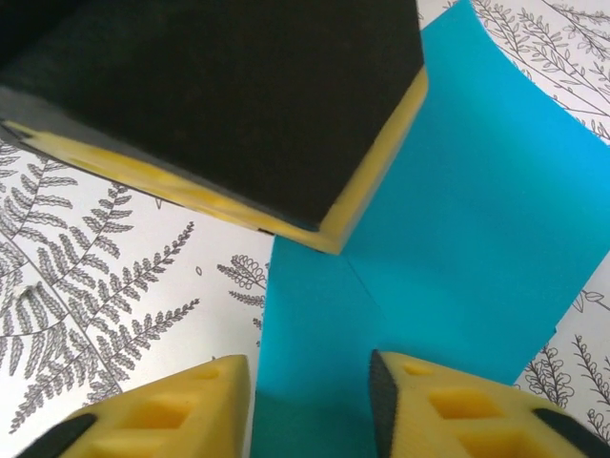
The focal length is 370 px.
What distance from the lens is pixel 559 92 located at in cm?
16.6

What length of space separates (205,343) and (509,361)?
0.314ft

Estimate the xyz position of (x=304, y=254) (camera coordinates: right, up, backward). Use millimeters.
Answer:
(-1, -7, -109)

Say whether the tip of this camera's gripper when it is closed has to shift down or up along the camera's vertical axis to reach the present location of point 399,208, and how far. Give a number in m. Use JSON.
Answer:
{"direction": "up", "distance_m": 0.042}

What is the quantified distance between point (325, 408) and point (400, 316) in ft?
0.113

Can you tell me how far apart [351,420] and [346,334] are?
0.077 feet

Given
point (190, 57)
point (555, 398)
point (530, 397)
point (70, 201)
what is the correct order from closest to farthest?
point (190, 57)
point (530, 397)
point (555, 398)
point (70, 201)

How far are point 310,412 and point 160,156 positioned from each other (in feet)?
0.296

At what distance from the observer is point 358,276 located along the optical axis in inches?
4.43

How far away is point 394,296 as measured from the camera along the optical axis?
0.114 m

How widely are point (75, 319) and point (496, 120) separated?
0.537 ft

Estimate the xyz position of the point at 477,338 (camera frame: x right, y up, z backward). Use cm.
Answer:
(5.3, -3.4, -11.5)

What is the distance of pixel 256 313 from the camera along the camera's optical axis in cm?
12.1

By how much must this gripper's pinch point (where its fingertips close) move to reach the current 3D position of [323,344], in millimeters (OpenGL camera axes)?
(3, 2, -13)

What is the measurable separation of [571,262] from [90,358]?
0.163 m

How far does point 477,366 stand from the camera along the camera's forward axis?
113mm

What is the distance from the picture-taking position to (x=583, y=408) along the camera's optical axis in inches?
4.43

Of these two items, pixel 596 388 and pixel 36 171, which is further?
pixel 36 171

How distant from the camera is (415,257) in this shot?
11.7 centimetres

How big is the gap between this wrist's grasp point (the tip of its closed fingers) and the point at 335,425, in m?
0.022

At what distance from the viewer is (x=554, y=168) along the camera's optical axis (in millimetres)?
139

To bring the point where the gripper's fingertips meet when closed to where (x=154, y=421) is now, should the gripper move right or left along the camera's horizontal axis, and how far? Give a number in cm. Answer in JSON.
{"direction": "left", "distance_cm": 3.1}

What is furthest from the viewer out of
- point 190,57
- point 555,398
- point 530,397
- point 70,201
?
point 70,201

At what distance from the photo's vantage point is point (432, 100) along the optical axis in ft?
0.449

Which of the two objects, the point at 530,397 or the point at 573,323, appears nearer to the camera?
the point at 530,397

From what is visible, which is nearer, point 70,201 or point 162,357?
point 162,357

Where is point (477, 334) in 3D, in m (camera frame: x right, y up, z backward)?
(0.053, -0.033, -0.116)
